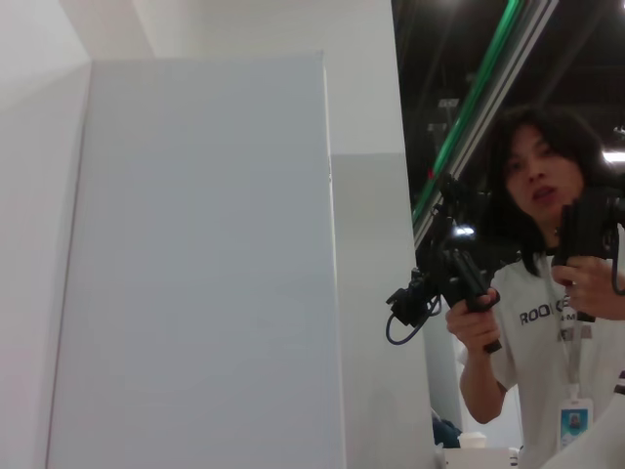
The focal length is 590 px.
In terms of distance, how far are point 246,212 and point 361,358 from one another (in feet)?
3.499

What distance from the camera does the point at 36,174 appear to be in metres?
0.761

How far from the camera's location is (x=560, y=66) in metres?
4.442

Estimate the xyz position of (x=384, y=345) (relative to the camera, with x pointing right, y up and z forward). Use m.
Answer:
(0.241, -0.331, 1.825)

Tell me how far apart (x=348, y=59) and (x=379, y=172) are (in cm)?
47.1

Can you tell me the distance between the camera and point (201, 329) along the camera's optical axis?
798 millimetres

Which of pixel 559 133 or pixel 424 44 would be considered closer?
pixel 559 133

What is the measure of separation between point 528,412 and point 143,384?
0.715 meters

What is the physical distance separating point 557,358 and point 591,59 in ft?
13.283

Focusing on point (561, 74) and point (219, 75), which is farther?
point (561, 74)

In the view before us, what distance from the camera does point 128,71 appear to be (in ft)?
3.132

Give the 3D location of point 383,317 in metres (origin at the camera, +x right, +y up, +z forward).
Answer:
(0.242, -0.249, 1.855)

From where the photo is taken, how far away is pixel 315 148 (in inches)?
35.46

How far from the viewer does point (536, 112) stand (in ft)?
3.567

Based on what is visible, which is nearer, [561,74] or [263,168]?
[263,168]

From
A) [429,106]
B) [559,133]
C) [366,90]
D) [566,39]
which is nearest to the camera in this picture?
[559,133]

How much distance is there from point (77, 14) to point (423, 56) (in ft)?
12.855

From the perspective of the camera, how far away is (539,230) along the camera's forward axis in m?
1.141

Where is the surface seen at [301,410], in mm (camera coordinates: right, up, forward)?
(-6, -222, 764)

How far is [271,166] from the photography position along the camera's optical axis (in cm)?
88.9

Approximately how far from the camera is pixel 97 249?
84.2 cm

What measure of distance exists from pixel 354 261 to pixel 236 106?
1.064 m

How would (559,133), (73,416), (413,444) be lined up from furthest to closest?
(413,444) > (559,133) > (73,416)
